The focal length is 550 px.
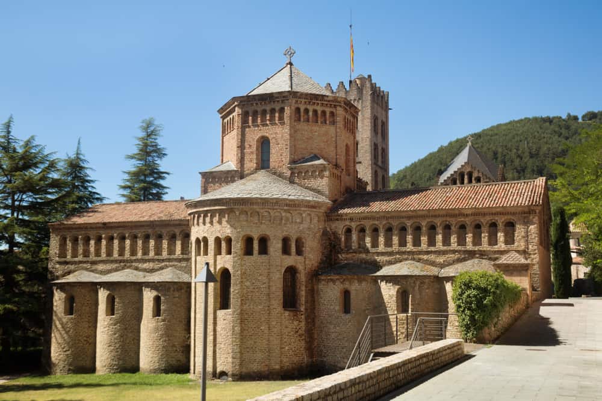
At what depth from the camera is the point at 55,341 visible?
3216 centimetres

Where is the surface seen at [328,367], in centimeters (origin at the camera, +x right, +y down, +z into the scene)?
(137, 821, 2717)

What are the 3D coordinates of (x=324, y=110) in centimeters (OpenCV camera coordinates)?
(135, -524, 3234)

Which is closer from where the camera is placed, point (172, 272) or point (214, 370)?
point (214, 370)

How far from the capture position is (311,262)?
92.7 feet

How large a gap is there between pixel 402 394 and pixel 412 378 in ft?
5.13

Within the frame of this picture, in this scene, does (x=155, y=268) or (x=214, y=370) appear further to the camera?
(x=155, y=268)

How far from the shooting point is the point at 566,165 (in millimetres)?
30781

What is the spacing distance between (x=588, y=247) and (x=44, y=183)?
43623 millimetres

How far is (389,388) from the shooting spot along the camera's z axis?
1203cm

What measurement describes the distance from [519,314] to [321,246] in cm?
1005

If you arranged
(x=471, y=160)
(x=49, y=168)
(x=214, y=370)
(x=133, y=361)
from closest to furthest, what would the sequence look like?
1. (x=214, y=370)
2. (x=133, y=361)
3. (x=49, y=168)
4. (x=471, y=160)

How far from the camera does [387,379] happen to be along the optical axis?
1200 cm

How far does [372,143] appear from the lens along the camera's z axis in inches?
2352

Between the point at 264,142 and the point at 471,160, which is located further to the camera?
the point at 471,160

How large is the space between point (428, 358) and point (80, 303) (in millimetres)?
24132

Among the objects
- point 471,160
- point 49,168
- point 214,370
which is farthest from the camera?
point 471,160

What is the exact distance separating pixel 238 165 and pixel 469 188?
42.9ft

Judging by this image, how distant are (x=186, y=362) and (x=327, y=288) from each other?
8.75 meters

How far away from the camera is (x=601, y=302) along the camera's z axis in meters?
32.7

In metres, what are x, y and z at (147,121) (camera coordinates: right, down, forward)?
(-15.68, -8.07, 56.69)

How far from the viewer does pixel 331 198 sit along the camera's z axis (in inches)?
1212

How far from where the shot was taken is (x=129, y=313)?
102ft
